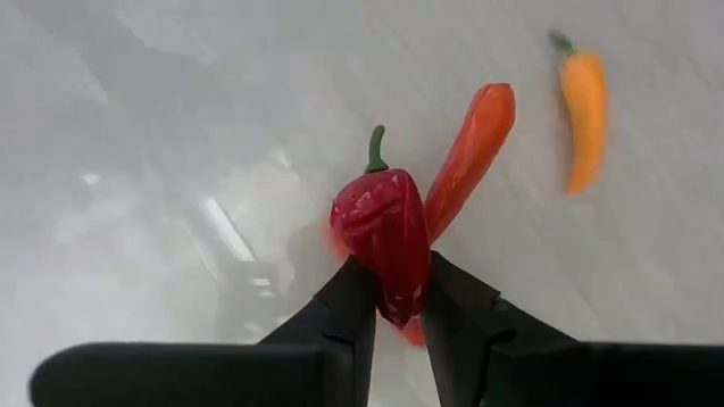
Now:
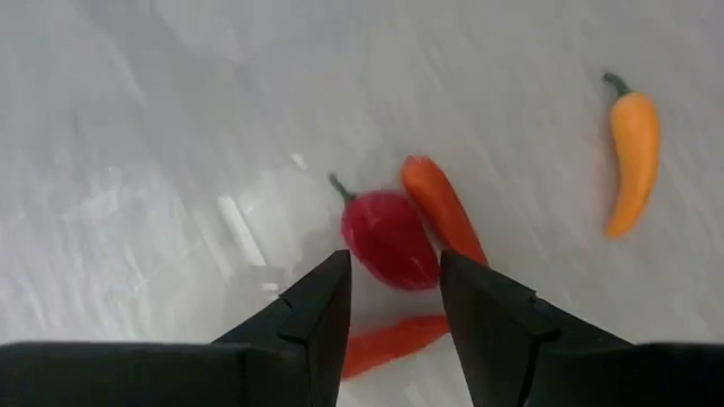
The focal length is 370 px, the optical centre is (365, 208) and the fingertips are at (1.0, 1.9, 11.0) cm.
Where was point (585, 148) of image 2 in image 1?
[540, 113]
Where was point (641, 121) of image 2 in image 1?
[587, 79]
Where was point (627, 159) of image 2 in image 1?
[579, 118]
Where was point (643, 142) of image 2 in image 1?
[591, 100]
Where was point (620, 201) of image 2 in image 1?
[576, 160]
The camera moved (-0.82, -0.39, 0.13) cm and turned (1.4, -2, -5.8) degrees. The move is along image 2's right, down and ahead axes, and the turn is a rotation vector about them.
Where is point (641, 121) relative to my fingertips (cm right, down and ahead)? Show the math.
In image 1: (587, 79)
Lens distortion: small
Without the rotation = (587, 79) rotated by (-1.4, 2, 5.8) degrees = (615, 110)
Parallax in x = 615 - 641 = -26 px
Pixels from centre = 615 - 365 = 250 px
Depth = (focal length * move right - pixels from centre * move ahead) / parallax = (370 * (-0.82) - 250 * 0.13) / (-26) = (-303.4 - 32.5) / (-26) = -335.9 / (-26) = 12.9 cm
Right of the camera ≈ 9.8 cm
Down from the camera ≈ -3.1 cm
Offset = (right, down, depth) - fingertips = (9.8, -3.1, 12.9) - (1.0, 1.9, 11.0) = (8.8, -5.0, 1.9) cm
Between the fingers? no
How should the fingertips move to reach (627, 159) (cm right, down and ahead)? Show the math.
In image 1: (579, 118)
Lens distortion: small
Without the rotation = (579, 118) rotated by (-1.4, 2, 5.8) degrees = (603, 149)
Parallax in x = 603 - 627 = -24 px
Pixels from centre = 603 - 365 = 238 px
Depth = (focal length * move right - pixels from centre * move ahead) / parallax = (370 * (-0.82) - 238 * 0.13) / (-24) = (-303.4 - 30.94) / (-24) = -334.34 / (-24) = 13.9 cm
Right of the camera ≈ 10.0 cm
Down from the camera ≈ -1.9 cm
Offset = (right, down, depth) - fingertips = (10.0, -1.9, 13.9) - (1.0, 1.9, 11.0) = (9.0, -3.8, 2.9) cm
Between the fingers? no
